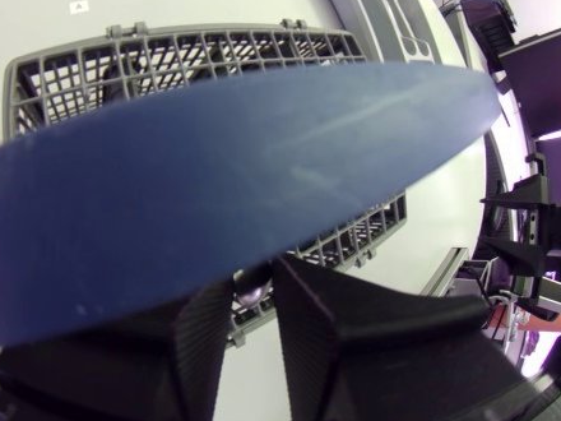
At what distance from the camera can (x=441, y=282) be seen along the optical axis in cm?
44.9

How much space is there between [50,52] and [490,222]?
1282 mm

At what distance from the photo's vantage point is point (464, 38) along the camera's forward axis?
0.864 meters

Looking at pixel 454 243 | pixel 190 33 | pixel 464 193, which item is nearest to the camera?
pixel 190 33

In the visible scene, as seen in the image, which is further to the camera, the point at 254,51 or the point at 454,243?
the point at 454,243

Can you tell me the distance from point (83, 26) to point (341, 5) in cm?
33.8

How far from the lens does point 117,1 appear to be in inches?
7.33

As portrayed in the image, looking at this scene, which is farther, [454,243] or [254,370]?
[454,243]

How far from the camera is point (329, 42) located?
0.166 m

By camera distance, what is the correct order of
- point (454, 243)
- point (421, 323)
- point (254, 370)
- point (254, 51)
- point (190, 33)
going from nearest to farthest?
point (421, 323), point (190, 33), point (254, 51), point (254, 370), point (454, 243)

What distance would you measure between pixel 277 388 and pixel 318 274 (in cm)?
27.8

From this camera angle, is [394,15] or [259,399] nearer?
[259,399]

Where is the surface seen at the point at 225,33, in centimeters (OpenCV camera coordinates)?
(-2.7, -8.9, 12.4)

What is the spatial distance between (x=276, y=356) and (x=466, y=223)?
0.559 meters

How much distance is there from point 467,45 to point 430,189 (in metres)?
0.876

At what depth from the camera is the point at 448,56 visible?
629mm

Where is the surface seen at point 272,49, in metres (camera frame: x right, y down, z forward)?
(-0.003, -0.091, 0.145)

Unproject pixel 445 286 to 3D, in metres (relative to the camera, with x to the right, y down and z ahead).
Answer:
(0.290, 0.138, 0.436)

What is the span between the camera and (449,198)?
1.738 feet

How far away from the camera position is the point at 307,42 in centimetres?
15.6

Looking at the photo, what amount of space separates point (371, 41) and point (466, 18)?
1162 mm

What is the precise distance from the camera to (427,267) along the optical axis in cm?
46.7

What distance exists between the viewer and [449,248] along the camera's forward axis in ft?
1.739
